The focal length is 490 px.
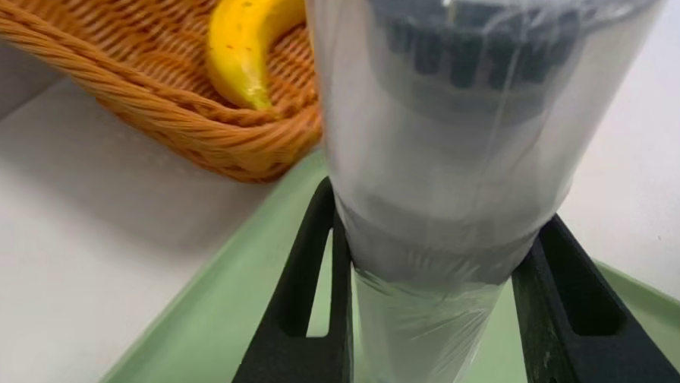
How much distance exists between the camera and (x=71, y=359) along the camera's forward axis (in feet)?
0.728

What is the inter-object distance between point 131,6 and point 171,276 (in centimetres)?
17.1

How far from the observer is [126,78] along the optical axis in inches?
7.92

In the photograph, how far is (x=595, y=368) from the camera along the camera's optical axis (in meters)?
0.079

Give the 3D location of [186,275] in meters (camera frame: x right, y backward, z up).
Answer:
(-0.074, -0.245, -0.041)

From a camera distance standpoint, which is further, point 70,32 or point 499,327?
point 70,32

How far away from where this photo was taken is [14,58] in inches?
11.47

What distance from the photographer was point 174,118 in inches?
7.42

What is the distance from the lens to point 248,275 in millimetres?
242

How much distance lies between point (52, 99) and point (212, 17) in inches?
4.48

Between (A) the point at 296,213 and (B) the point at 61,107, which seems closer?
(A) the point at 296,213

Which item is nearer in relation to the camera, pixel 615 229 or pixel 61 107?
pixel 615 229

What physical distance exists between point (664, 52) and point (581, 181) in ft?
0.530

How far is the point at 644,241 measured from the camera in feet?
0.840

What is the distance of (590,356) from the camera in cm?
8.2

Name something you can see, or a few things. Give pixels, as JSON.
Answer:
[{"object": "bottle", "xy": [448, 154]}]

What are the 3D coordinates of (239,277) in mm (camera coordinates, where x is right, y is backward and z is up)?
(-48, -241, -42)
